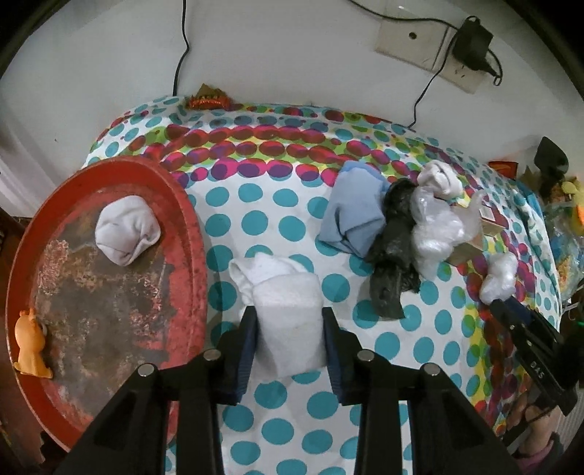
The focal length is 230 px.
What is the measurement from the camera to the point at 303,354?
9.7 centimetres

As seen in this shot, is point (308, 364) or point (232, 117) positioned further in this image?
point (232, 117)

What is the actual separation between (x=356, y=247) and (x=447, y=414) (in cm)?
14.9

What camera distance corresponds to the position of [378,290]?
0.157 m

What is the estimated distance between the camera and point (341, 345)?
0.259ft

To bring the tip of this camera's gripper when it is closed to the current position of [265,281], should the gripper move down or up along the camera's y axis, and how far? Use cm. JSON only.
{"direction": "up", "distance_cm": 2.1}

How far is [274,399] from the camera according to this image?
0.142 metres

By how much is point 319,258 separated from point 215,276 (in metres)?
0.088

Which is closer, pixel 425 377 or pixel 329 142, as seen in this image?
pixel 425 377

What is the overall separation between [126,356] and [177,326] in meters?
0.062

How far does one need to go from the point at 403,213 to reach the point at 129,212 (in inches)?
9.32

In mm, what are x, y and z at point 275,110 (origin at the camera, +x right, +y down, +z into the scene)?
(-18, -202, 274)

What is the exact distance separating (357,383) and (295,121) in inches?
11.81

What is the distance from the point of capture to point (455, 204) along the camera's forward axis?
0.230 m

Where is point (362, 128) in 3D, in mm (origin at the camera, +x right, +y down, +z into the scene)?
(105, -176, 270)

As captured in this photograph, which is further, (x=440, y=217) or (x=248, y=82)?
(x=248, y=82)

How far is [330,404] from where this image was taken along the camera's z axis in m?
0.142

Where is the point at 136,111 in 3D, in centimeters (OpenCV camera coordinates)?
(-23.6, -22.0, 23.8)

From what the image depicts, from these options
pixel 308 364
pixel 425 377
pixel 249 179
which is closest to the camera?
pixel 425 377

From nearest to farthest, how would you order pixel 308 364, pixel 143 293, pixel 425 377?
pixel 425 377 → pixel 308 364 → pixel 143 293

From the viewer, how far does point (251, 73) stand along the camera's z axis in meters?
0.240

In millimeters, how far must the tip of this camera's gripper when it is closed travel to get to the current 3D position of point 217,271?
79

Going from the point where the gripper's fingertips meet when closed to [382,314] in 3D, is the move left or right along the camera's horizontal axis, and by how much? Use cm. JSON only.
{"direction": "right", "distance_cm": 6.9}

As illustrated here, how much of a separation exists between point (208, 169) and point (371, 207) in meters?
0.172

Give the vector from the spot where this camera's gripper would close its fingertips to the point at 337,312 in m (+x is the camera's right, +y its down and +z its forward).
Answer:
(0.040, 0.013, 0.042)

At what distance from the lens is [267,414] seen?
137 millimetres

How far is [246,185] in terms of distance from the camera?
0.216 meters
